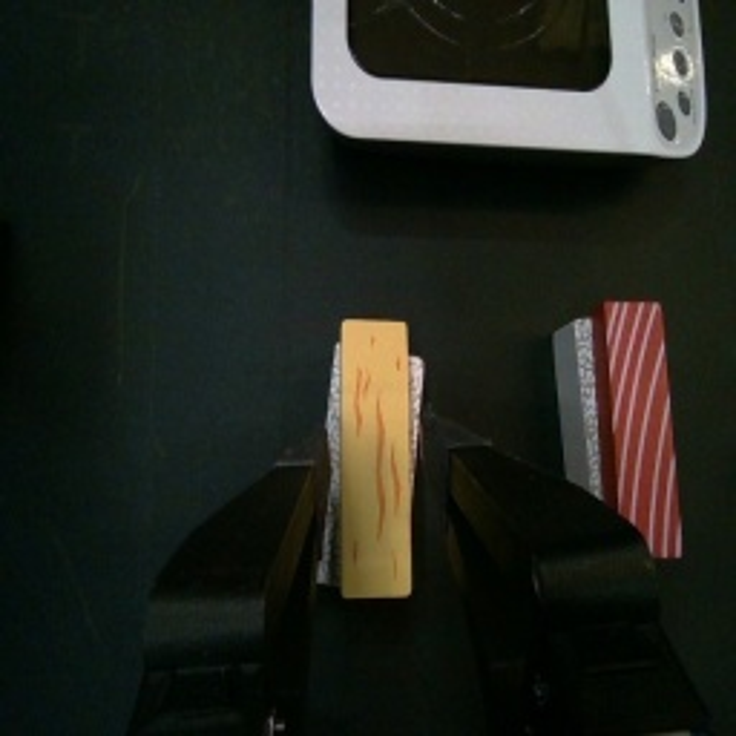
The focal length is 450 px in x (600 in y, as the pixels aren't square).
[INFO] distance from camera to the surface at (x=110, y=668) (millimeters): 176
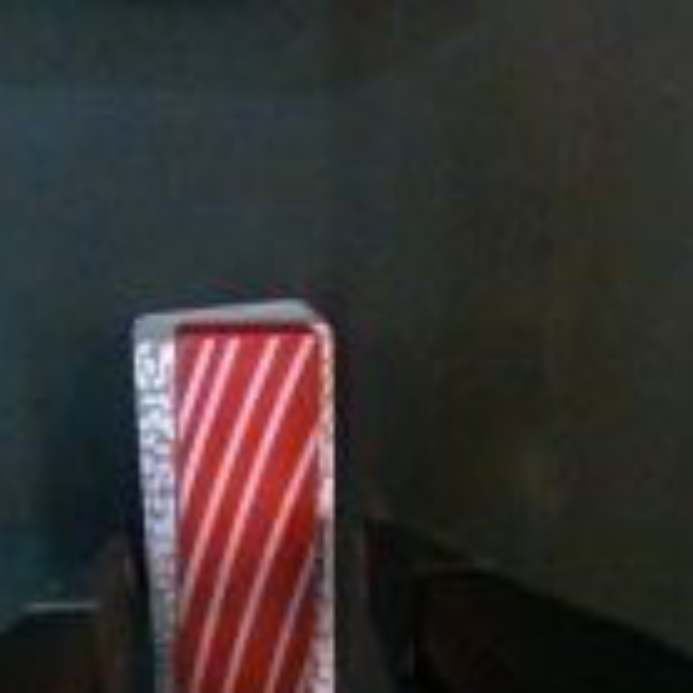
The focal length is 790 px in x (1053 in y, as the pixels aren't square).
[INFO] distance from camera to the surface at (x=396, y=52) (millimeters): 161
